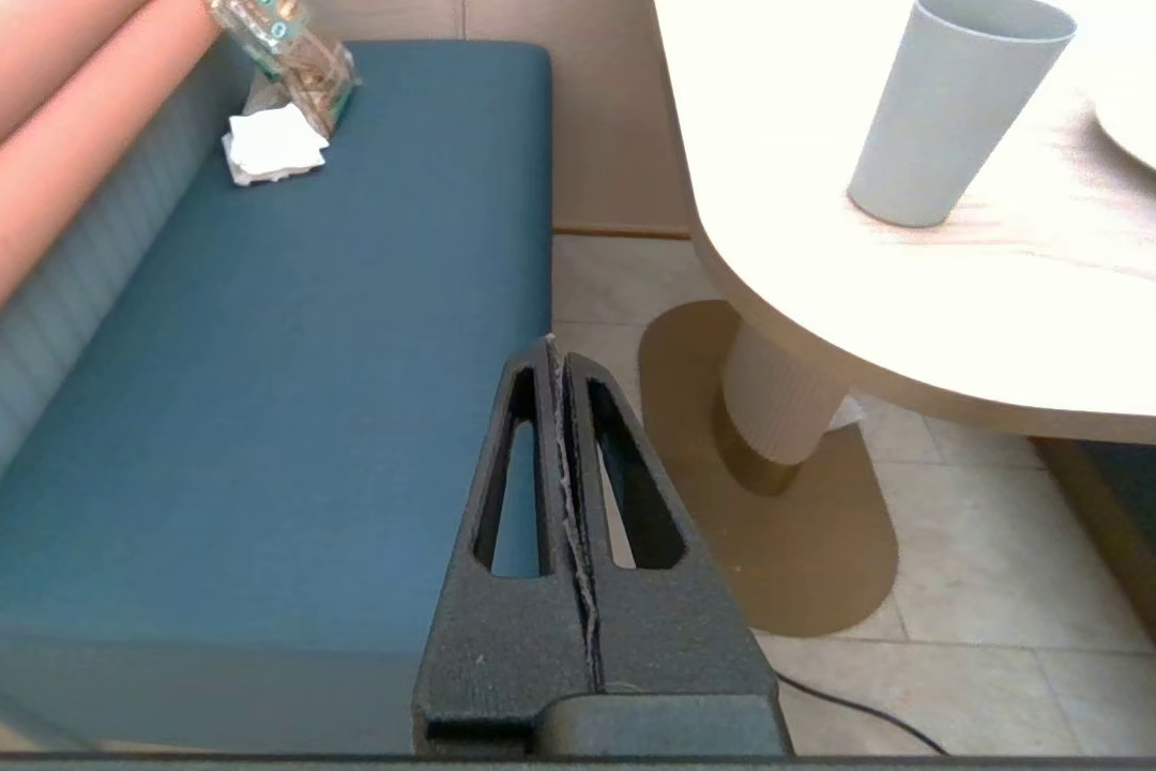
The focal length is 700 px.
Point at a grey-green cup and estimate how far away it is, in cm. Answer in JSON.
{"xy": [979, 49], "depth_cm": 35.1}
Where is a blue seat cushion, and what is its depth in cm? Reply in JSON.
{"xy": [184, 592], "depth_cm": 59.7}
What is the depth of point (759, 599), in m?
1.050
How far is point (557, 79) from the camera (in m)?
1.503
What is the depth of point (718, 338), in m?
1.414
